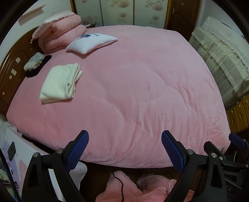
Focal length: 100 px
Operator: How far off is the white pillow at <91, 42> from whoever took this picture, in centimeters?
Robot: 67.8 centimeters
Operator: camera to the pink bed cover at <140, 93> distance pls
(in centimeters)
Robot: 50.1 centimeters
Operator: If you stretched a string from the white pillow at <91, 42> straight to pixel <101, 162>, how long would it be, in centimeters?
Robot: 88.7 centimeters
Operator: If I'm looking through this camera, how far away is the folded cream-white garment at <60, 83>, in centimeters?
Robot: 49.2 centimeters
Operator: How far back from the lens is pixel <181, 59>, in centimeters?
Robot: 65.6 centimeters
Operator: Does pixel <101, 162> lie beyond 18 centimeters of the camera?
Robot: Yep
